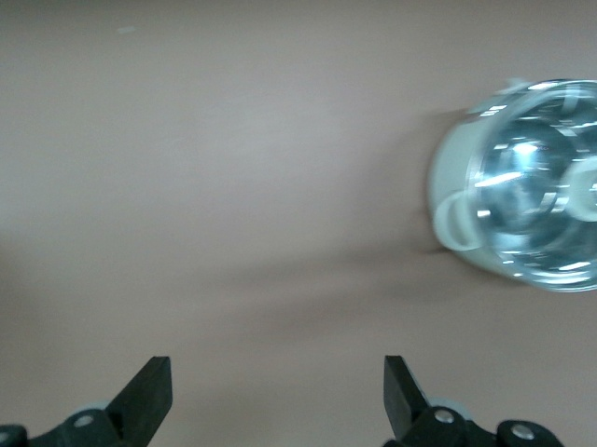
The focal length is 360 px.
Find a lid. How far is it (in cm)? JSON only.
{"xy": [532, 186], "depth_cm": 48.5}
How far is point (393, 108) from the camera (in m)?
0.529
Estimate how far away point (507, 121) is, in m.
0.465
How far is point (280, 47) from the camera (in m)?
0.515
